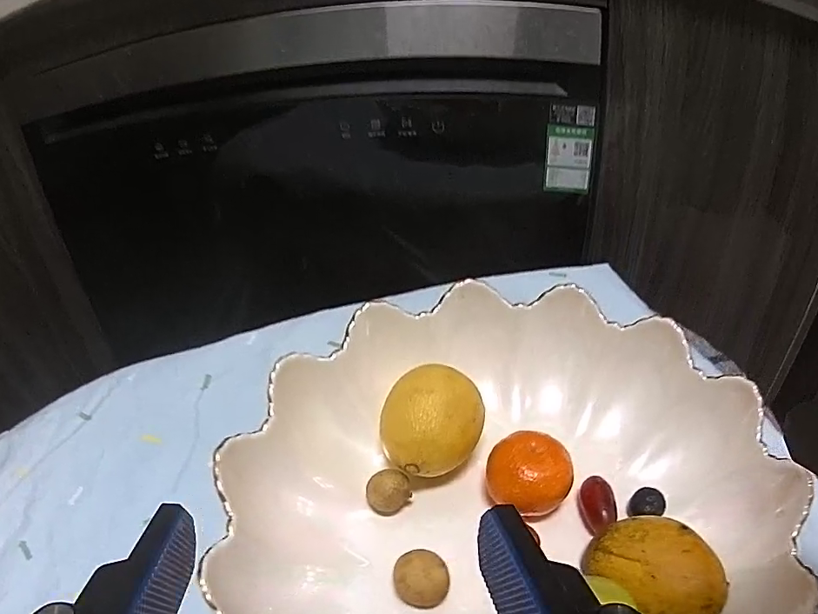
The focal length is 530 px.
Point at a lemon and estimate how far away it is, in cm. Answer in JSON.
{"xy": [431, 414], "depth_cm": 25.8}
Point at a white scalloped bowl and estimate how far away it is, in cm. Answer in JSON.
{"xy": [296, 579], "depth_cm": 23.4}
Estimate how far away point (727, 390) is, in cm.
22.8
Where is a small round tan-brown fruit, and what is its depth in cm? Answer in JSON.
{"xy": [422, 575], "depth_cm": 22.6}
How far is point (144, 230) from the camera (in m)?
0.547
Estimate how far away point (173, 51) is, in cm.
39.8
